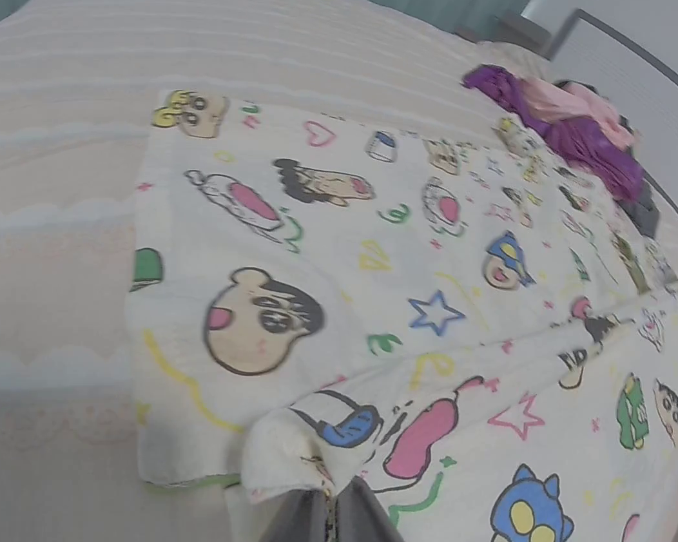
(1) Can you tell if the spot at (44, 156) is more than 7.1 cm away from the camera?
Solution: yep
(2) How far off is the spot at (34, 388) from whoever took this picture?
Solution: around 8.1 cm
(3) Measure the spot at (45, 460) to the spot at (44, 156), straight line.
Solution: around 16.0 cm
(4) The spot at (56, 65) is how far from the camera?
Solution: around 20.7 cm
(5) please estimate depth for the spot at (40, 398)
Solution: around 8.1 cm
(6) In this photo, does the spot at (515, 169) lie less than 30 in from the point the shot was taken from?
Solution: yep
